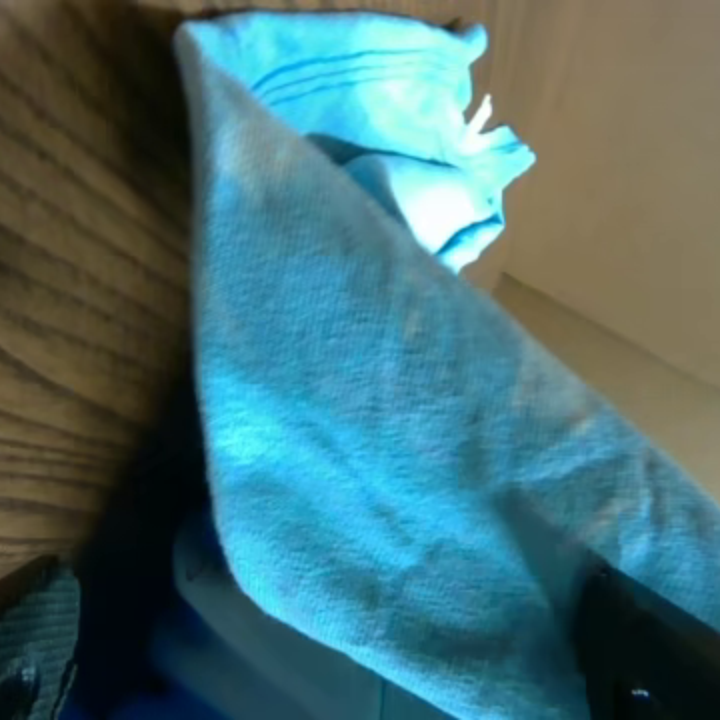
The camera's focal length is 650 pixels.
Check the distance from my fingertips to the blue cloth @ (371, 401).
Options: 2.9 cm | 1.6 cm | 5.3 cm
Answer: 2.9 cm
